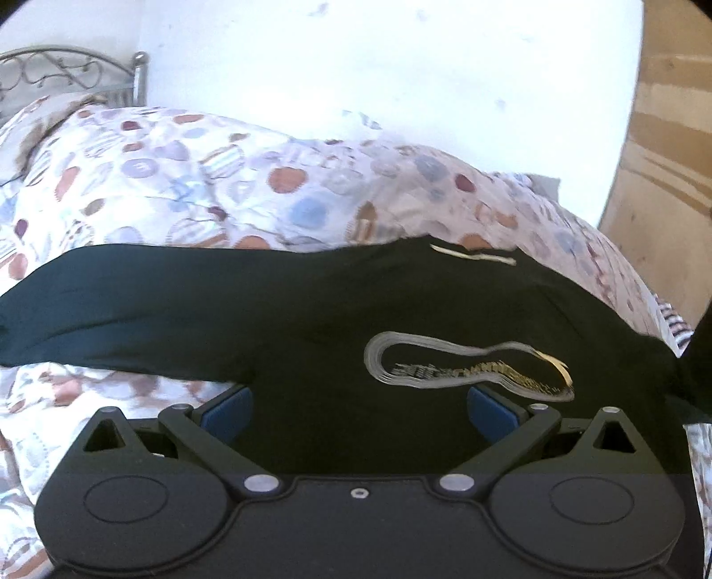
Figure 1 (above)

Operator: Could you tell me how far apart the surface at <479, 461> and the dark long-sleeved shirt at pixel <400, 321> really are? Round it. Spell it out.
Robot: Twenty-seven centimetres.
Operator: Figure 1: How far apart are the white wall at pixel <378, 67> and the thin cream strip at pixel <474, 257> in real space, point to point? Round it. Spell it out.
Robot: One hundred ten centimetres.
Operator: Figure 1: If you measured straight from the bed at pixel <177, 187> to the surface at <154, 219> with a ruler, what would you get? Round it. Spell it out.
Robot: Eight centimetres.
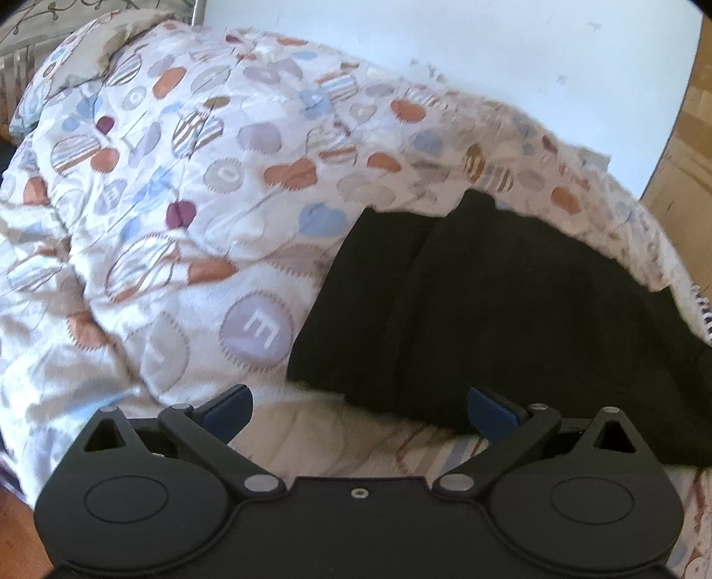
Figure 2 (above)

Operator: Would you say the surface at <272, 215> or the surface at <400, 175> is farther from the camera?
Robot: The surface at <400, 175>.
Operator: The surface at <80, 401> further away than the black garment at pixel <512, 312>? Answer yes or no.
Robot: No.
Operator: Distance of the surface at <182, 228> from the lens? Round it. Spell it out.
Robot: Twenty-nine centimetres.
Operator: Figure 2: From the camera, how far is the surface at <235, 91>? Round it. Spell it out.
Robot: Thirty-seven centimetres.
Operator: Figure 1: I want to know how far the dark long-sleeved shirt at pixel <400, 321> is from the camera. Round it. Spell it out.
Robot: Thirty-three centimetres.
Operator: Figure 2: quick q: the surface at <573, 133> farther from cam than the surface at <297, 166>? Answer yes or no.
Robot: Yes.
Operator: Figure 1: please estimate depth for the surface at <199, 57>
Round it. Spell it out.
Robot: One hundred nine centimetres.
